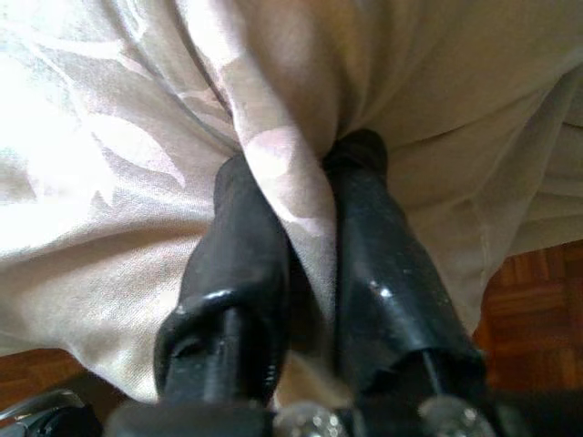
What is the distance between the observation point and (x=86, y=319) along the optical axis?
0.099 metres

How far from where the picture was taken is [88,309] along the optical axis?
0.098m

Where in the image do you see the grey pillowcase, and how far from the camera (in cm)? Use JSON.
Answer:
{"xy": [274, 174], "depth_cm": 5.9}

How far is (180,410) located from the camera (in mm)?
53

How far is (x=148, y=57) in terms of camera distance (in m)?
0.081

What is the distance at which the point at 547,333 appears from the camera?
873 millimetres

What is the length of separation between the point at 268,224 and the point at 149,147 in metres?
0.047

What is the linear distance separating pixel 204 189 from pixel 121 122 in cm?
2.6

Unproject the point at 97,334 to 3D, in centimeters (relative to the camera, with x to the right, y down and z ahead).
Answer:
(-5.2, 3.3, 10.0)

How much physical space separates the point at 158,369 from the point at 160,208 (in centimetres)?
3.8

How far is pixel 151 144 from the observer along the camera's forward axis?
87 millimetres

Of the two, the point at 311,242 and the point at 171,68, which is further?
the point at 171,68

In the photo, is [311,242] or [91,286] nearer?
[311,242]

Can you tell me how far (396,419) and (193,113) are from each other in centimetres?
7.1

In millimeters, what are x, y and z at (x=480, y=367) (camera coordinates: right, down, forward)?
(35, 27, 65)

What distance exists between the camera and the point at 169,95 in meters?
0.083

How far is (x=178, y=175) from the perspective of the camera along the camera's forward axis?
88 millimetres

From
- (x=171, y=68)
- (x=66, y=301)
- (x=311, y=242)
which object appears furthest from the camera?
(x=66, y=301)
